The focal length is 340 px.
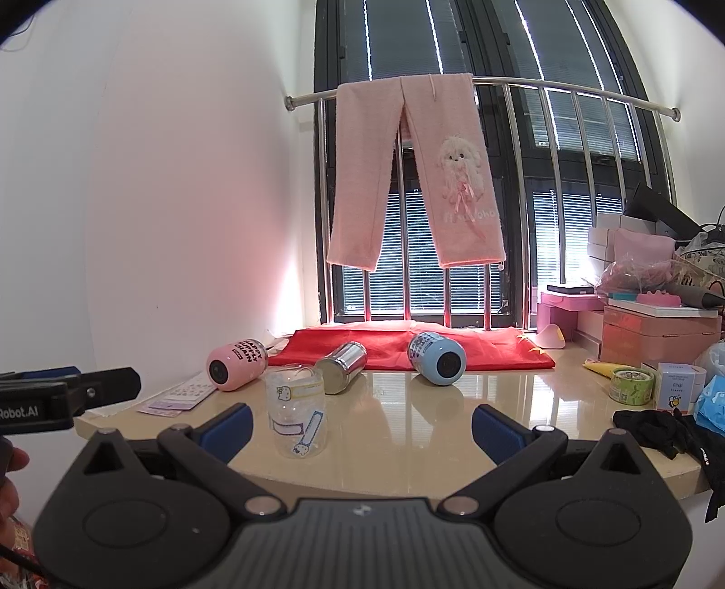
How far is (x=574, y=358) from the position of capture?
0.67 metres

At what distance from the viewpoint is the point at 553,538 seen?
1.63 inches

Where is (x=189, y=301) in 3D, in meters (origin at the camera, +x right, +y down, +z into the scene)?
(-0.377, -0.053, 0.660)

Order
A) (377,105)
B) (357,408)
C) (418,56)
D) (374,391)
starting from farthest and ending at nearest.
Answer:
1. (418,56)
2. (377,105)
3. (374,391)
4. (357,408)

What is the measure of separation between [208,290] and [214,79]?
1.830ft

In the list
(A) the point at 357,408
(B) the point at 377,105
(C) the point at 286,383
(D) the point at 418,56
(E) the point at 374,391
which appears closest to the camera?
(C) the point at 286,383

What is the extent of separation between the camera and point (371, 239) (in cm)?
98.0

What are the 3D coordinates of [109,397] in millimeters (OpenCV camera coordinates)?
(-135, 38, 139)

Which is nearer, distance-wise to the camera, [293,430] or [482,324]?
[293,430]

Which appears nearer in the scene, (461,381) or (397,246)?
(461,381)

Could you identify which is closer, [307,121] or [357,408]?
[357,408]

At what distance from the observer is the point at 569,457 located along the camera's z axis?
0.08m

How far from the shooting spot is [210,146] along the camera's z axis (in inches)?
26.45

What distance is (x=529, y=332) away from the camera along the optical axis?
100.1 cm

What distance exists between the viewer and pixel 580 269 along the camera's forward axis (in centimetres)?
92.6

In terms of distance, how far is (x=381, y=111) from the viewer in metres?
0.94

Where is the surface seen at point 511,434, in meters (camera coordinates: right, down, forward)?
(0.049, 0.035, 0.100)

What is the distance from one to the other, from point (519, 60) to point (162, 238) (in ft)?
4.63

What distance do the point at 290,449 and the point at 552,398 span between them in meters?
0.40

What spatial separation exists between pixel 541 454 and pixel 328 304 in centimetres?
110.3

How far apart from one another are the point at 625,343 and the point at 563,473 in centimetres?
62.5

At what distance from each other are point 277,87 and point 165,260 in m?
0.81

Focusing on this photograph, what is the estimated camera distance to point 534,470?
0.221ft
